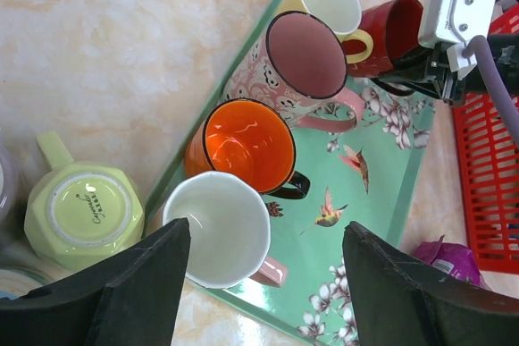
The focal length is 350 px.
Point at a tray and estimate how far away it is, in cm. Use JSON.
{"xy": [309, 309], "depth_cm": 39.8}
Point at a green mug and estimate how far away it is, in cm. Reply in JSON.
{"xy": [85, 209], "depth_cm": 21.8}
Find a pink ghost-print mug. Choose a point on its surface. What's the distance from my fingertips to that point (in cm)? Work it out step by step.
Where the fingertips would meet: at (264, 230), depth ≈ 14.9 cm
Pink ghost-print mug: at (294, 69), depth ≈ 31.3 cm
Ahead = object depth − fingertip depth = 31.3 − 14.9 = 16.4 cm
Right of the fingertips ≈ 2.8 cm
Down from the fingertips ≈ -12.3 cm
Total distance = √(ahead² + right² + down²) = √(16.4² + 2.8² + (-12.3)²) = 20.7 cm
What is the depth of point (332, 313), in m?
0.410
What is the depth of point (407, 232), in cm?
50.0
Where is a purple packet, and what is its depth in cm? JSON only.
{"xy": [452, 258], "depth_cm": 43.0}
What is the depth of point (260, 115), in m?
0.325
